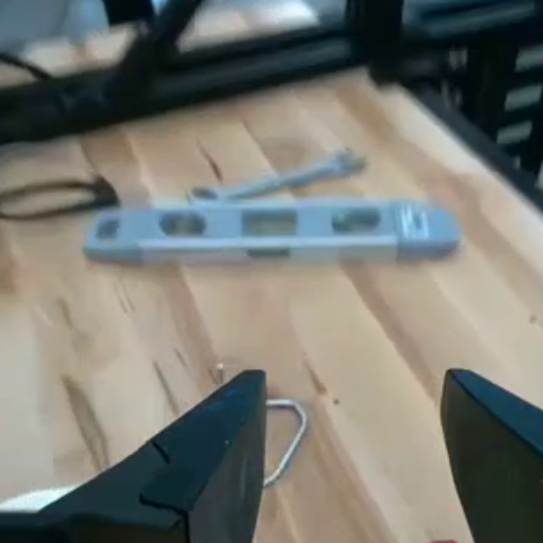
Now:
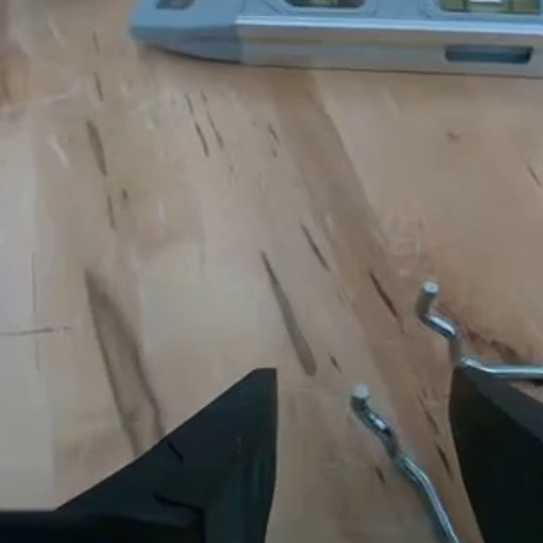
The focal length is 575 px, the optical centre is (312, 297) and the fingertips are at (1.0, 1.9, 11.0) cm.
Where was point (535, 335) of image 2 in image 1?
[280, 386]
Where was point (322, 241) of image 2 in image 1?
[184, 353]
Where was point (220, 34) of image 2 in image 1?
[131, 250]
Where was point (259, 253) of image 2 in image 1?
[152, 362]
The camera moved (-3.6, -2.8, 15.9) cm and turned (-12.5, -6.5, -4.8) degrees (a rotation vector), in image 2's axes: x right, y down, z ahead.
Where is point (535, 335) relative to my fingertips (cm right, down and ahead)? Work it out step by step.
Match in image 1: (280, 386)
Lens distortion: small
With the camera's turn undone = (280, 386) rotated by (12.5, 6.5, 4.8) degrees = (343, 260)
Shift in x = 343 − 535 = -192 px
Pixels from centre = 343 − 312 = 31 px
Depth = (focal length × move right − pixels from centre × move ahead) / shift = (575 × (-3.6) − 31 × 15.9) / (-192) = (-2070 − 492.9) / (-192) = -2562.9 / (-192) = 13.3 cm
Right of the camera = (x − centre x) × depth / focal length = (535 − 312) × 13.3 / 575 = 5.2 cm
Down from the camera = (y − centre y) × depth / focal length = (335 − 297) × 13.3 / 575 = 0.9 cm
From the fingertips = (right, down, depth) − fingertips = (5.2, 0.9, 13.3) − (1.0, 1.9, 11.0) = (4.2, -1.0, 2.3) cm
Between the fingers? no
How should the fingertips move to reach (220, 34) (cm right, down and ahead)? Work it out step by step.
Match in image 1: (131, 250)
Lens distortion: small
With the camera's turn undone = (131, 250) rotated by (12.5, 6.5, 4.8) degrees = (204, 110)
Shift in y = 110 − 34 = 76 px
Pixels from centre = 110 − 297 = -187 px
Depth = (focal length × move down − pixels from centre × move ahead) / shift = (575 × (-2.8) − (-187) × 15.9) / 76 = (-1610 − (-2973.3)) / 76 = 1363.3 / 76 = 17.9 cm
Right of the camera = (x − centre x) × depth / focal length = (220 − 312) × 17.9 / 575 = -2.9 cm
Down from the camera = (y − centre y) × depth / focal length = (34 − 297) × 17.9 / 575 = -8.2 cm
From the fingertips = (right, down, depth) − fingertips = (-2.9, -8.2, 17.9) − (1.0, 1.9, 11.0) = (-3.9, -10.1, 6.9) cm
Between the fingers? no
